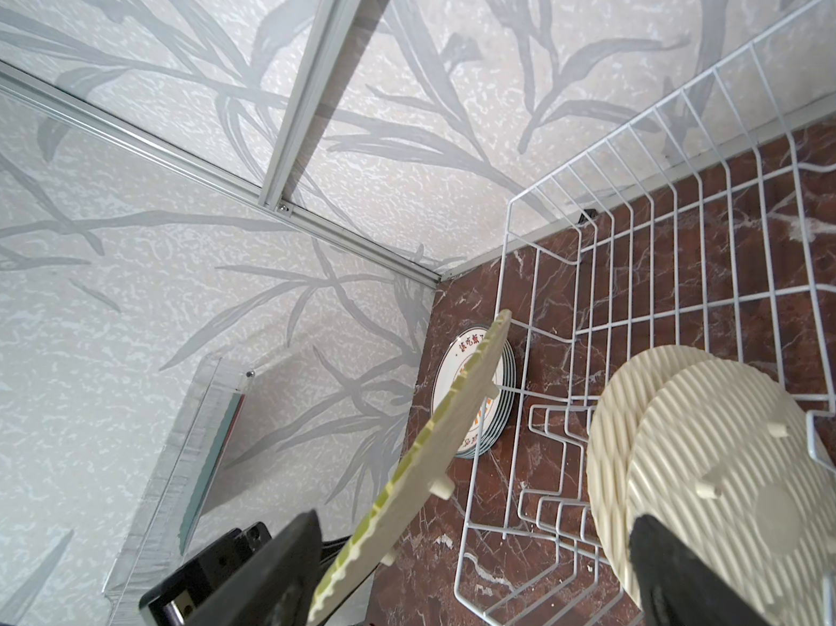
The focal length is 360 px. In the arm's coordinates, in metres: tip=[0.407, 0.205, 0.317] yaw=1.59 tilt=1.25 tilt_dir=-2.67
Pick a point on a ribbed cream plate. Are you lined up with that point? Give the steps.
Ribbed cream plate: pixel (727, 477)
Where the gripper would land if it went straight down: (774, 554)
Error right in the image ≈ -0.002 m
Error up in the image ≈ 0.035 m
Image right, in the arm's axes = (cos(yaw), sin(yaw)) = (cos(1.59), sin(1.59)) = (-0.019, 1.000)
Image up, in the arm's axes = (-sin(yaw), cos(yaw)) = (-1.000, -0.019)
Move = error right × image right + error up × image up = -0.002 × (-0.019, 1.000) + 0.035 × (-1.000, -0.019) = (-0.035, -0.003) m
New position = tip + move = (0.407, 0.205) + (-0.035, -0.003) = (0.372, 0.202) m
Length of the move = √((-0.035)² + (-0.003)²) = 0.035 m
Lined up (within 0.02 m)? 0.035 ≥ 0.02, so no
